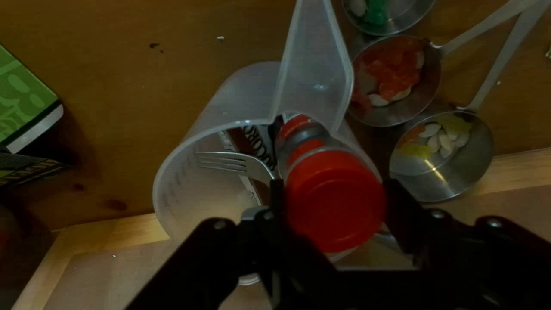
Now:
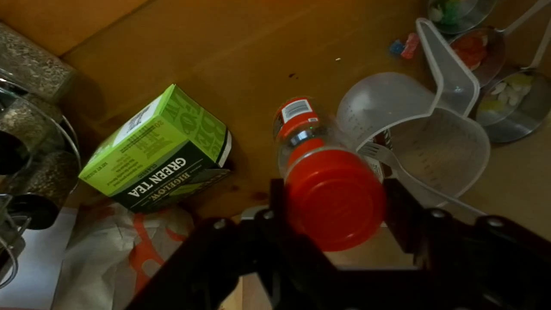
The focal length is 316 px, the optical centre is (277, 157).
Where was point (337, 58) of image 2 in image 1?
[220, 36]
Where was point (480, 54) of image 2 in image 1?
[410, 77]
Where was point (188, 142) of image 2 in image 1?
out of view
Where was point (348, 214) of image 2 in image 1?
moved
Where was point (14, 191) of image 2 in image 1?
out of view
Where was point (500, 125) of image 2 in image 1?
[423, 179]
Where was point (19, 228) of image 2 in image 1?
out of view
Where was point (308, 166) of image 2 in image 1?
moved
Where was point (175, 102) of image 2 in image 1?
out of view
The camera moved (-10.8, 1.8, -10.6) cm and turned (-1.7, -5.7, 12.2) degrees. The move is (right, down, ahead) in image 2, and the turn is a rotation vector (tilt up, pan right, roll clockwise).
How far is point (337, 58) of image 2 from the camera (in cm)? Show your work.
Match in image 1: (220, 36)
Lens distortion: small
With the camera's turn undone = (220, 36) rotated by (1.7, 5.7, -12.2) degrees = (226, 39)
Disparity in x = 226 − 337 = -111 px
Pixels from centre = 226 − 277 = -51 px
Depth = (focal length × move right − pixels from centre × move ahead) / disparity = (316 × (-10.8) − (-51) × (-10.6)) / (-111) = (-3412.8 − 540.6) / (-111) = -3953.4 / (-111) = 35.6 cm
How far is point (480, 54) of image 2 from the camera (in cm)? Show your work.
Match in image 1: (410, 77)
Lens distortion: small
With the camera's turn undone = (410, 77) rotated by (1.7, 5.7, -12.2) degrees = (427, 32)
Disparity in x = 427 − 480 = -53 px
Pixels from centre = 427 − 277 = 150 px
Depth = (focal length × move right − pixels from centre × move ahead) / disparity = (316 × (-10.8) − 150 × (-10.6)) / (-53) = (-3412.8 − (-1590)) / (-53) = -1822.8 / (-53) = 34.4 cm
